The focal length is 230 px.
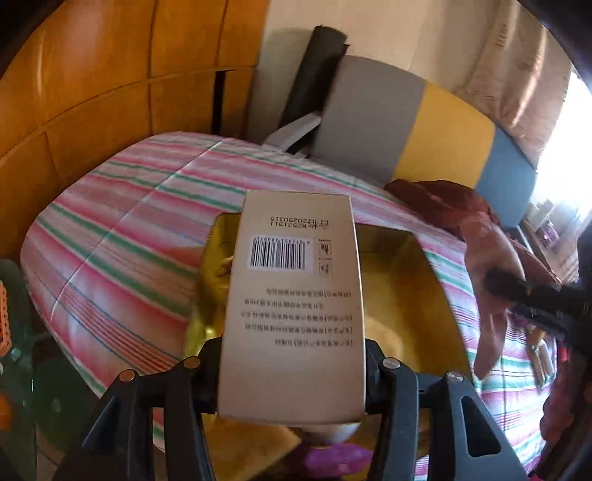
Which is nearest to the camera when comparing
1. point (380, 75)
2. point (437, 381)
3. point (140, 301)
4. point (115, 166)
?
point (437, 381)

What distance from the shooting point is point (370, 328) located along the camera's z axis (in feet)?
0.636

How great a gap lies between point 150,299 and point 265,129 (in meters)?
1.314

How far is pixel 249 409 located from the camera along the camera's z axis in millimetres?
65

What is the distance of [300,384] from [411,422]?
4.0 cm

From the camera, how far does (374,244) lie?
31.0 cm

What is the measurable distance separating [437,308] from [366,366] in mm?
220

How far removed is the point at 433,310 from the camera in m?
0.242

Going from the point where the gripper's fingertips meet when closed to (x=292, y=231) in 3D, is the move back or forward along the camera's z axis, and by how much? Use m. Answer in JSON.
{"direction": "back", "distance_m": 0.033}

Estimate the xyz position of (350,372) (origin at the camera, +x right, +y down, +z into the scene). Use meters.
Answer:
(0.021, 0.040, 0.072)

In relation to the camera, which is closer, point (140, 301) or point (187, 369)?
point (187, 369)

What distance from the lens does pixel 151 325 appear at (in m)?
0.200

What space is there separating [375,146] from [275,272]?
94.9 centimetres

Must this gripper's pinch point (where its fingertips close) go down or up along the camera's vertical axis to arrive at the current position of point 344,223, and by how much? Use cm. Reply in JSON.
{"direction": "up", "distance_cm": 5.1}

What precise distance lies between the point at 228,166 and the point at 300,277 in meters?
0.400

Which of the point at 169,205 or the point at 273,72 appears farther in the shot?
the point at 273,72

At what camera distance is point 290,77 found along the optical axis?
38.05 inches

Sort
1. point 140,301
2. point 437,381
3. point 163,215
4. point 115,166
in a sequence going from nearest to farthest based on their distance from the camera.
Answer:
point 437,381 < point 140,301 < point 163,215 < point 115,166

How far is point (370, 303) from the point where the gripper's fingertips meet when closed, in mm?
170

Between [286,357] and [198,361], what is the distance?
0.114 feet

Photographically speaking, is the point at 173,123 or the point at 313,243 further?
the point at 173,123

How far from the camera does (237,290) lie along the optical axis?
0.085 meters

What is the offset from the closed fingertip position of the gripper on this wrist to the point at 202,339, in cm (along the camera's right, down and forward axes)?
(-8.3, 4.2, 6.5)

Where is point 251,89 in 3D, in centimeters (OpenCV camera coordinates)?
(-22.6, -97.8, 103.6)

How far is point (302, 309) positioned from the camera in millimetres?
83

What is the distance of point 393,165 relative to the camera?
0.840 meters

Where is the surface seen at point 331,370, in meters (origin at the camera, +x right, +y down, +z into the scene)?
(0.014, 0.039, 0.072)
